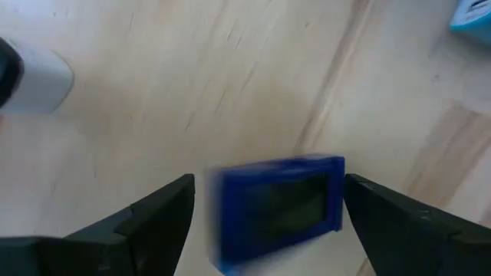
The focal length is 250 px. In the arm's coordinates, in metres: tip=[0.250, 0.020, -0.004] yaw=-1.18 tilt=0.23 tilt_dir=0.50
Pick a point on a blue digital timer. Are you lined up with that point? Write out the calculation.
Blue digital timer: at (280, 211)
Spot straight below the gripper: (270, 183)
Error right in the image ≈ 0.004 m
Error up in the image ≈ -0.010 m
Image right, in the arm's axes = (cos(yaw), sin(yaw)) = (cos(-1.18), sin(-1.18)) = (0.381, -0.925)
Image up, in the arm's axes = (-sin(yaw), cos(yaw)) = (0.925, 0.381)
Move = error right · image right + error up · image up = 0.004 · (0.381, -0.925) + (-0.010) · (0.925, 0.381) = (-0.008, -0.008) m
New position = tip + move = (0.250, 0.020) + (-0.008, -0.008) = (0.242, 0.012) m
Distance to move = √((-0.008)² + (-0.008)²) = 0.011 m
Lined up (within 0.02 m)? 0.011 < 0.02, so yes
